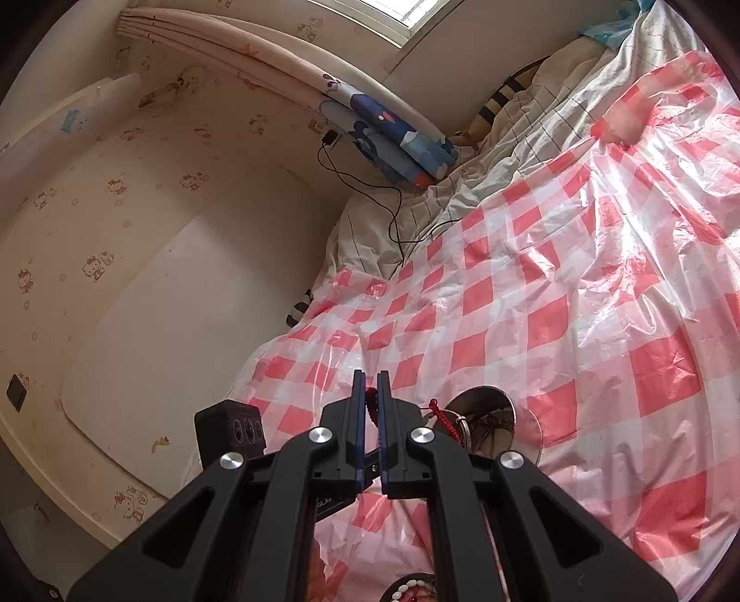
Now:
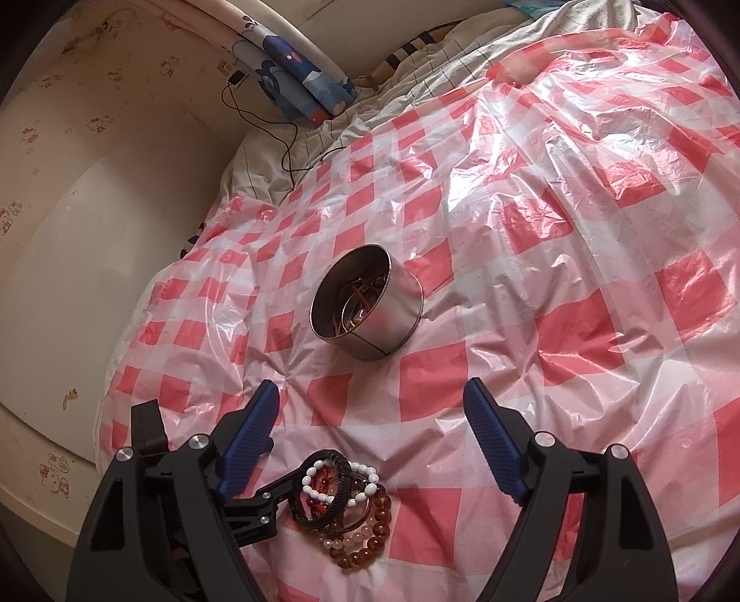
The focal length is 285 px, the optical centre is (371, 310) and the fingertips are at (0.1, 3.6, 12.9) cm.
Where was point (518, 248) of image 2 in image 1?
[645, 408]
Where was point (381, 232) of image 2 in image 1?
[503, 350]
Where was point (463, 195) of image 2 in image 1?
[593, 322]
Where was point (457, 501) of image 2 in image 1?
out of view
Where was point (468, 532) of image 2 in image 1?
out of view
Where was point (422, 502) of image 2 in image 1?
out of view
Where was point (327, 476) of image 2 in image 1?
[416, 594]
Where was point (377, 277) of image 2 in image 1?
[494, 409]
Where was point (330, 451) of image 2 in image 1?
[425, 575]
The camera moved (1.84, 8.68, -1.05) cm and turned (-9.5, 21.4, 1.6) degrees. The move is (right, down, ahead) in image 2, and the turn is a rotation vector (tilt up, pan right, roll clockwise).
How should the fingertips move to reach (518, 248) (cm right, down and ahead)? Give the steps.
Same point in image 1: (645, 408)
Lens distortion: too large to triangulate
Depth by eye ~ 19.9 cm
Right of the camera ~ 11.5 cm
Down from the camera ~ -4.9 cm
Offset = (right, down, depth) - fingertips = (11.5, -4.9, 19.9) - (0.1, 3.6, 12.9) = (11.4, -8.5, 7.0) cm
If I closed now, would that point be between the fingertips? no
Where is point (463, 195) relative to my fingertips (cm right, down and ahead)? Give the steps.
Same point in image 1: (593, 322)
Lens distortion: too large to triangulate
Depth by eye ~ 26.9 cm
Right of the camera ~ 9.5 cm
Down from the camera ~ -12.0 cm
Offset = (right, down, depth) - fingertips = (9.5, -12.0, 26.9) - (0.1, 3.6, 12.9) = (9.4, -15.6, 14.0) cm
If I closed now, would that point be between the fingertips? no
